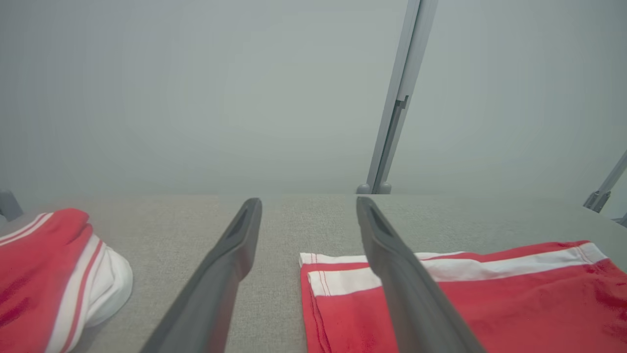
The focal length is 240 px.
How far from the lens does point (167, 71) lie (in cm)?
49.6

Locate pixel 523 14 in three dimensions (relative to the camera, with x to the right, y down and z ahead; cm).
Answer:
(52.7, -43.4, 57.0)

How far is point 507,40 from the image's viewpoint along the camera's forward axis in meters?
0.598

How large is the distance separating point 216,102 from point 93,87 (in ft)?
0.809

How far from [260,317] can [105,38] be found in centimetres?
59.0

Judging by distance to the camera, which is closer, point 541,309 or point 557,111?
point 541,309

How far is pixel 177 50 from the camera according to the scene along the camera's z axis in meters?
0.481

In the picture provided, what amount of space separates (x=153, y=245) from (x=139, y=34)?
1.454 feet

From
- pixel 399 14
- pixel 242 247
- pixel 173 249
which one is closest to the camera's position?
pixel 242 247

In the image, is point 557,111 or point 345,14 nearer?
point 345,14

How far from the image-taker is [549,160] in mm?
811

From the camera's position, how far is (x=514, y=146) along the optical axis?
2.496ft

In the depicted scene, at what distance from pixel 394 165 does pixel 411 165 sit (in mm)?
55

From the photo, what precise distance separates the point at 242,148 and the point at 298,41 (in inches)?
11.05

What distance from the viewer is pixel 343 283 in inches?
9.13

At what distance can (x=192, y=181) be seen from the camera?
0.623m

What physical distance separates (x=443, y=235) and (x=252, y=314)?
27.0 cm

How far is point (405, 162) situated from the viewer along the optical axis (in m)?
0.733

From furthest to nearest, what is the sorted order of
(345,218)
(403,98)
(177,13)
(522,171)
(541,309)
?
(522,171), (403,98), (177,13), (345,218), (541,309)

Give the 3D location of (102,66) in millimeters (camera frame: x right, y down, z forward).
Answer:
(-430, -244, 464)

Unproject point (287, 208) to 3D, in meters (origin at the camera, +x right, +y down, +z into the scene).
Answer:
(-0.041, 0.032, 0.362)

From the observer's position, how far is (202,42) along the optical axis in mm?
484

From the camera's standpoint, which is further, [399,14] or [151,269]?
[399,14]
